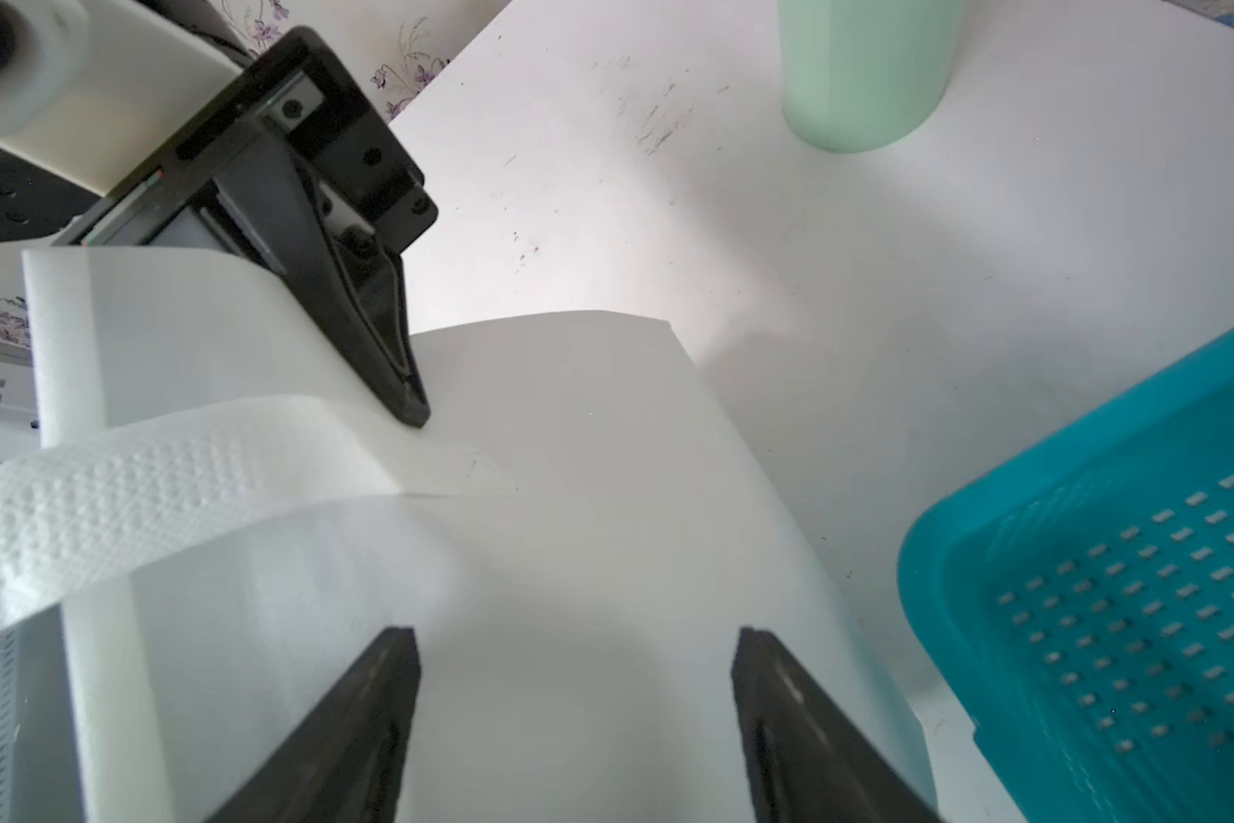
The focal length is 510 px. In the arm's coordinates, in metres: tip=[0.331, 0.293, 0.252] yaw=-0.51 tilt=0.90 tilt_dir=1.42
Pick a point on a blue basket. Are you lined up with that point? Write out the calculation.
Blue basket: at (1091, 579)
Going straight down, the gripper lands at: (735, 602)
Gap right in the picture ≈ 0.169 m
Gap up in the picture ≈ 0.013 m
Picture right, in the arm's axes = (cos(yaw), sin(yaw)) = (cos(-0.51), sin(-0.51)) = (0.873, -0.488)
Picture up, in the arm's axes = (-sin(yaw), cos(yaw)) = (0.488, 0.873)
Move = gap right * picture right + gap up * picture up = 0.169 * (0.873, -0.488) + 0.013 * (0.488, 0.873) = (0.154, -0.071) m
Goal = tip + move = (0.331, 0.293) + (0.154, -0.071) = (0.485, 0.222) m
Distance to move = sqrt(0.154^2 + (-0.071)^2) = 0.170 m
Lined up (within 0.02 m)? 0.170 >= 0.02, so no
